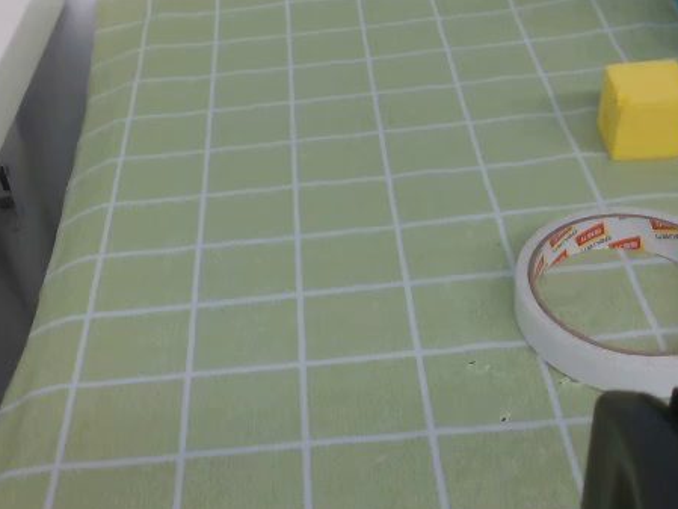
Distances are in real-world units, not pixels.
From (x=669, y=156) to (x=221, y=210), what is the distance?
0.761 feet

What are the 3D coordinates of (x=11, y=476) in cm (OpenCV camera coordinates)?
(-12.9, 8.7, 36.3)

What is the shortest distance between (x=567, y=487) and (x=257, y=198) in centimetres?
22.3

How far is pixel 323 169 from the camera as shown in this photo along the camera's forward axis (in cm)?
49.8

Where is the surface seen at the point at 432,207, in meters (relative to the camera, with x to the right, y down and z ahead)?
(0.047, -0.024, 0.465)

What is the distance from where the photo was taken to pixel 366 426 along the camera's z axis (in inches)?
14.41

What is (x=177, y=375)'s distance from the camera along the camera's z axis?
39.5 centimetres

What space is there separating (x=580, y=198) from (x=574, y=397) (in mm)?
127

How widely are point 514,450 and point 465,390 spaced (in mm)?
33

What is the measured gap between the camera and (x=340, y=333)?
0.405 metres

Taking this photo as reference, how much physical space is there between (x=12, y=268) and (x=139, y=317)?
0.332m

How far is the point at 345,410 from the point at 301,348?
4.0 centimetres

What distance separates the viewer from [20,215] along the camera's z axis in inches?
26.88

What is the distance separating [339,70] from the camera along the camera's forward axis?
578 mm

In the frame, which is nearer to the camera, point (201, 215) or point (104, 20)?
point (201, 215)

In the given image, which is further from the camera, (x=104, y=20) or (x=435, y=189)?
(x=104, y=20)

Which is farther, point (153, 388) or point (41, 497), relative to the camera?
point (153, 388)

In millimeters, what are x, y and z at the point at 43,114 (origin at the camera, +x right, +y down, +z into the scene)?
(-234, -111, 719)

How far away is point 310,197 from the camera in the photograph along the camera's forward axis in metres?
0.481

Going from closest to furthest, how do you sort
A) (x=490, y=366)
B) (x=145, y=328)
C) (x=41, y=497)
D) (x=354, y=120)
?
(x=41, y=497) → (x=490, y=366) → (x=145, y=328) → (x=354, y=120)

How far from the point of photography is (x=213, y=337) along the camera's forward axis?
410 mm

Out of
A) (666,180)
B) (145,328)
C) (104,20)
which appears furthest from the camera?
(104,20)

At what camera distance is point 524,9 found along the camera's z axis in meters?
0.610
